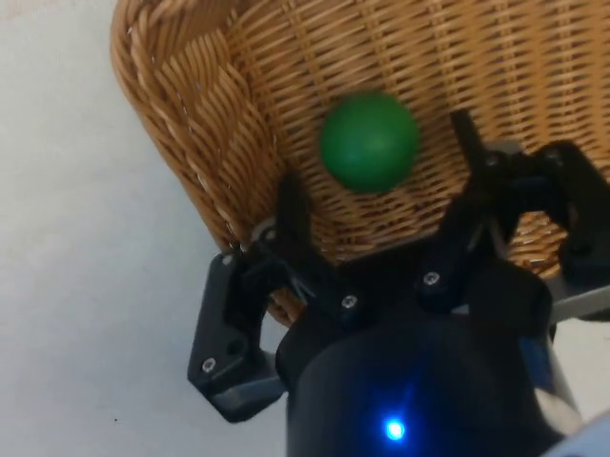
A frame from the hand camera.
> Tell me how wide the ball is.
A: 0.9 in
B: 5.1 in
C: 1.6 in
D: 2.9 in
C
